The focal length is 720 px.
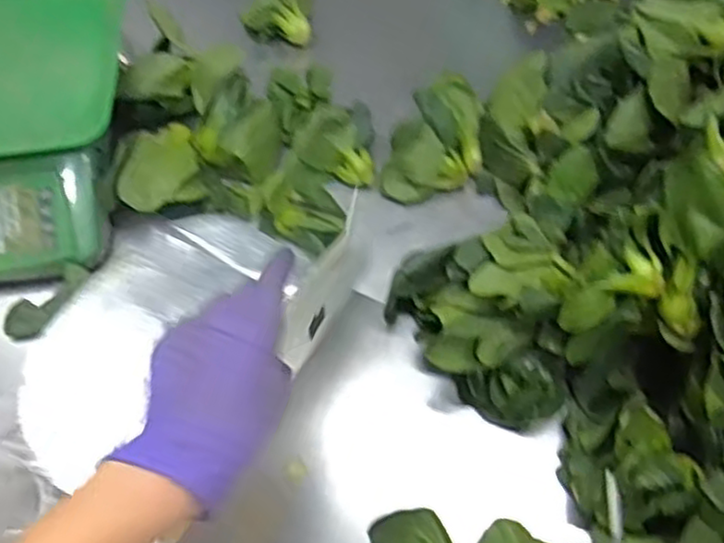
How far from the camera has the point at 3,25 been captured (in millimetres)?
709

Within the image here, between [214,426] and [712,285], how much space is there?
1.099ft

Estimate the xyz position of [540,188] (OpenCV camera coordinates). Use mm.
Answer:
(158, -73, 634)

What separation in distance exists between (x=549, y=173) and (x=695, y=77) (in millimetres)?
137

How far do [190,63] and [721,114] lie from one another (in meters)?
0.51

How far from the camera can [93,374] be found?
0.60 metres

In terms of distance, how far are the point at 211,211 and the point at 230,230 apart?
0.03 m

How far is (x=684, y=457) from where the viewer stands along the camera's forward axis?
533mm

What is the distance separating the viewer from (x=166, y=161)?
66.6cm

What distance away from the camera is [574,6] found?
796mm

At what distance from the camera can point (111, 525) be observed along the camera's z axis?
0.35 metres

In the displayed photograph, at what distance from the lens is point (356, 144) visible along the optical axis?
704 millimetres

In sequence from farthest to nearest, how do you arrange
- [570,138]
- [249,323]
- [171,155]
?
[171,155] → [570,138] → [249,323]

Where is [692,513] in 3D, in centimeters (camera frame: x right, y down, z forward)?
(22.1, 16.3, 48.0)

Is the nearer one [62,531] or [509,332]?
[62,531]

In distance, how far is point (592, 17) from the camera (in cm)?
78.7

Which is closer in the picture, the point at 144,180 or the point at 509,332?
the point at 509,332

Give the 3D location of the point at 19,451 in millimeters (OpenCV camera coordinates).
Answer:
(-262, 138, 549)

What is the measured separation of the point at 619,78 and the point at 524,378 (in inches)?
10.34

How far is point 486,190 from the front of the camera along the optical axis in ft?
2.33

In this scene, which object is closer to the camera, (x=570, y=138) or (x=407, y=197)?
(x=570, y=138)

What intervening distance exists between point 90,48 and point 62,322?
0.27m

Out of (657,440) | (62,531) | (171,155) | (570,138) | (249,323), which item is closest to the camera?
(62,531)
